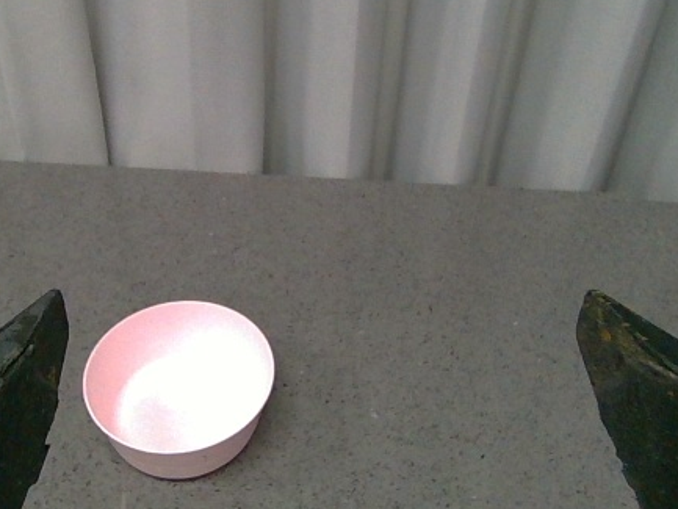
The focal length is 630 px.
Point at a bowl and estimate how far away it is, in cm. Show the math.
Location: (176, 387)
Endpoints: (115, 450), (247, 318)
Size in the image = sqrt((247 - 115)**2 + (450 - 318)**2) = 187 px
Real size ~ 12.6 cm
Depth = focal length * real size / size in the image = 630 * 12.6 / 187 = 42.4 cm
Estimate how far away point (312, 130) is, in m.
0.686
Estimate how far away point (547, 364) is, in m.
0.468
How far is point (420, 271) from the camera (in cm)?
56.1
